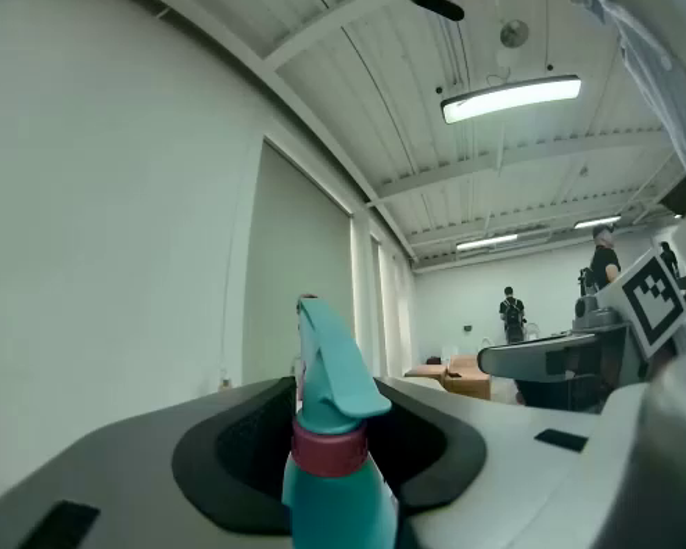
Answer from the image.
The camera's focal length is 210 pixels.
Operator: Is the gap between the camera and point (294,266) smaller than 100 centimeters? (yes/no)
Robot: no
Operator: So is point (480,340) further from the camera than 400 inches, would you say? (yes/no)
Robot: no
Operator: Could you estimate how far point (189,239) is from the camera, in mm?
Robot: I'd say 652 millimeters.
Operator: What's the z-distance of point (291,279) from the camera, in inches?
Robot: Close to 55.4 inches.
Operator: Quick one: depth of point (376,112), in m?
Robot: Somewhere near 1.529 meters.
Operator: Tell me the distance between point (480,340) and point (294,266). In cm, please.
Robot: Close to 439.6 centimeters.
